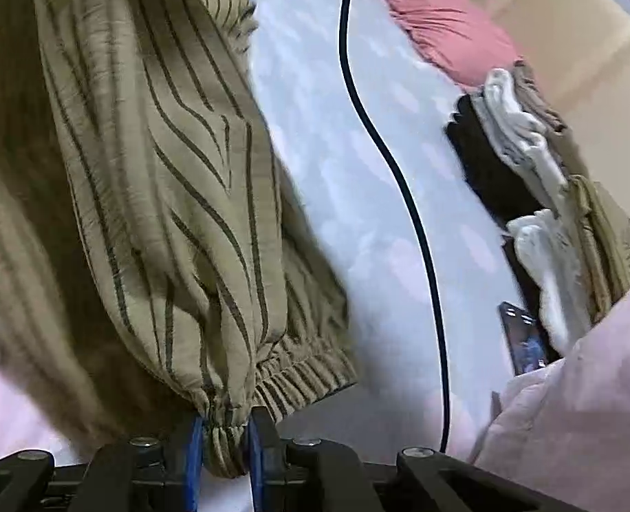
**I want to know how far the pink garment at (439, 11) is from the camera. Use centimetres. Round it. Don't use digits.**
One hundred nineteen centimetres

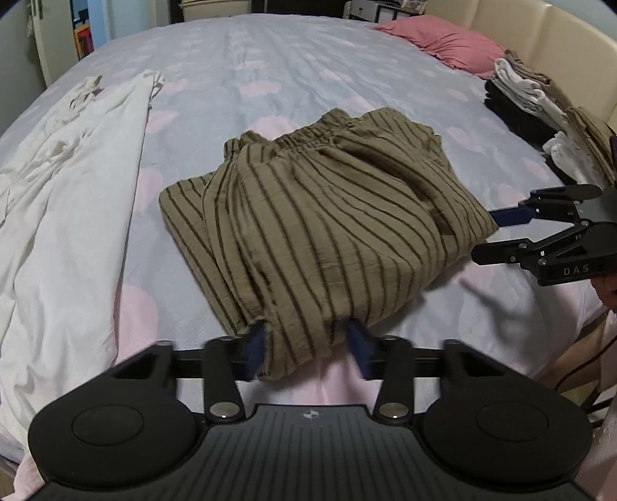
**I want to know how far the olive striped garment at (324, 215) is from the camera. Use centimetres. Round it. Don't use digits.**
Eighteen centimetres

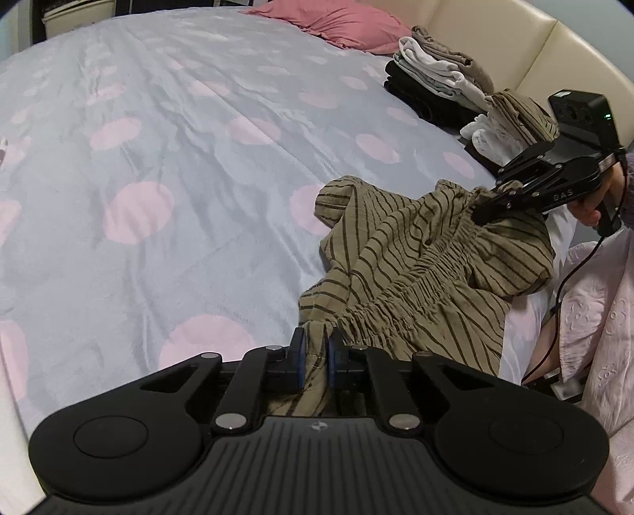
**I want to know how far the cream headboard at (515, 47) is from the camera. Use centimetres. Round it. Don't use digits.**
Sixty-nine centimetres

